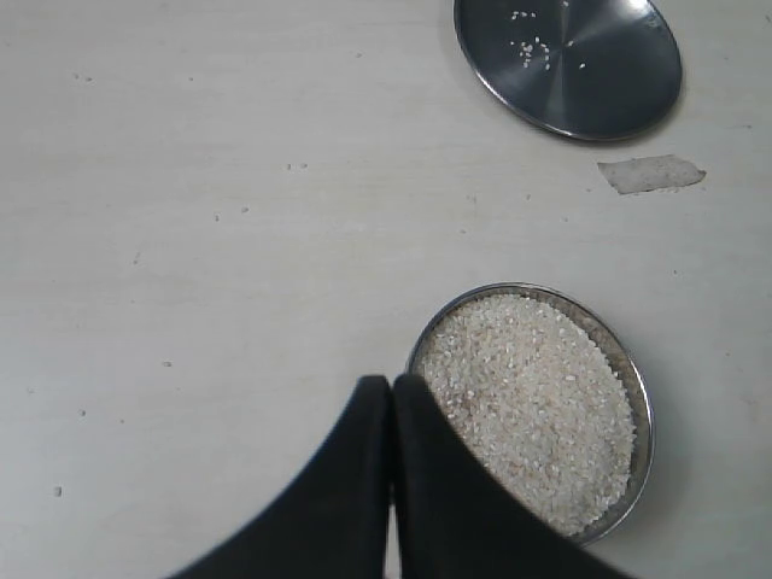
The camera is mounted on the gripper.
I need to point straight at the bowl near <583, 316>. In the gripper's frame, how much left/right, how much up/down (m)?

0.117 m to the right, then 0.082 m down

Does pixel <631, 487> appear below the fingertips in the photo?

yes

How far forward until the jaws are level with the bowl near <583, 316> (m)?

0.219 m

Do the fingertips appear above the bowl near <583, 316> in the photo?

no

